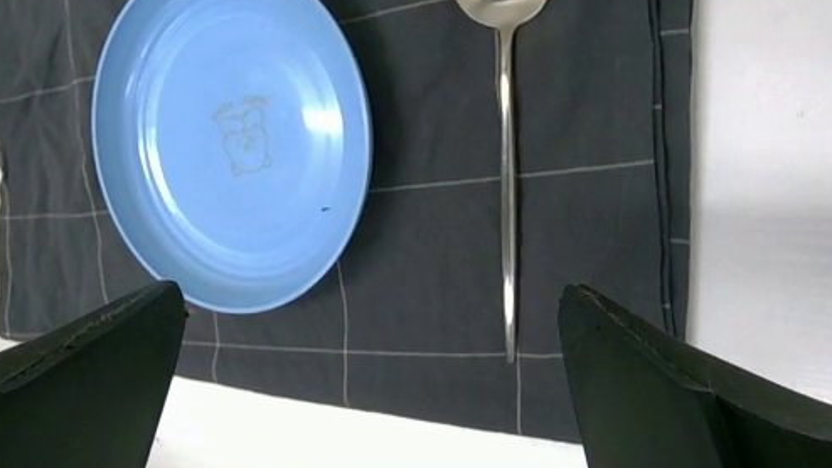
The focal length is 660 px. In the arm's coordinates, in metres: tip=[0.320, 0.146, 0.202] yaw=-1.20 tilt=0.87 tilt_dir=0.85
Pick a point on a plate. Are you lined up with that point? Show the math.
Plate: pixel (229, 132)
Where the gripper would land if it went straight down: (569, 213)
Offset right in the image ~ -0.201 m
Offset up in the image ~ 0.037 m
Image right, in the arm's axes = (cos(yaw), sin(yaw)) = (cos(-1.20), sin(-1.20)) = (0.362, -0.932)
Image up, in the arm's axes = (-sin(yaw), cos(yaw)) = (0.932, 0.362)
Move = offset right * image right + offset up * image up = -0.201 * (0.362, -0.932) + 0.037 * (0.932, 0.362) = (-0.038, 0.201) m
Target = tip + move = (0.320, 0.146) + (-0.038, 0.201) = (0.282, 0.347) m
Length of the move = sqrt((-0.038)**2 + 0.201**2) = 0.205 m
Lined up (within 0.02 m)? 0.205 >= 0.02, so no
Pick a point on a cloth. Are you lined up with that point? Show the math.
Cloth: pixel (581, 238)
Where the gripper would land if it went straight down: (569, 213)
Offset right in the image ~ 0.005 m
Offset up in the image ~ -0.011 m
Image right, in the arm's axes = (cos(yaw), sin(yaw)) = (cos(-1.20), sin(-1.20)) = (0.362, -0.932)
Image up, in the arm's axes = (-sin(yaw), cos(yaw)) = (0.932, 0.362)
Move = offset right * image right + offset up * image up = 0.005 * (0.362, -0.932) + (-0.011) * (0.932, 0.362) = (-0.008, -0.009) m
Target = tip + move = (0.320, 0.146) + (-0.008, -0.009) = (0.312, 0.137) m
Length of the move = sqrt((-0.008)**2 + (-0.009)**2) = 0.012 m
Lined up (within 0.02 m)? 0.012 < 0.02, so yes
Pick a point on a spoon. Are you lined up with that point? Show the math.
Spoon: pixel (502, 68)
Where the gripper would land if it went straight down: (569, 213)
Offset right in the image ~ -0.033 m
Offset up in the image ~ 0.067 m
Image right, in the arm's axes = (cos(yaw), sin(yaw)) = (cos(-1.20), sin(-1.20)) = (0.362, -0.932)
Image up, in the arm's axes = (-sin(yaw), cos(yaw)) = (0.932, 0.362)
Move = offset right * image right + offset up * image up = -0.033 * (0.362, -0.932) + 0.067 * (0.932, 0.362) = (0.050, 0.055) m
Target = tip + move = (0.320, 0.146) + (0.050, 0.055) = (0.370, 0.201) m
Length of the move = sqrt(0.050**2 + 0.055**2) = 0.074 m
Lined up (within 0.02 m)? 0.074 >= 0.02, so no
